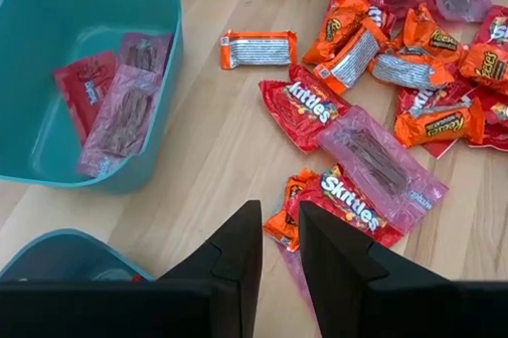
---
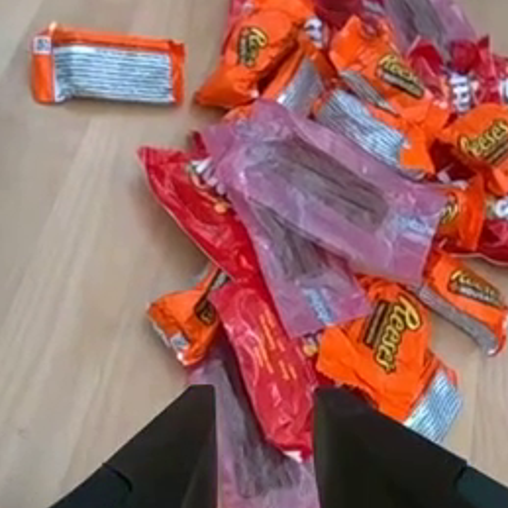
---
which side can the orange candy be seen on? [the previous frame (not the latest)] Right.
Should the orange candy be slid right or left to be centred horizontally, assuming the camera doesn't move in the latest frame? Left.
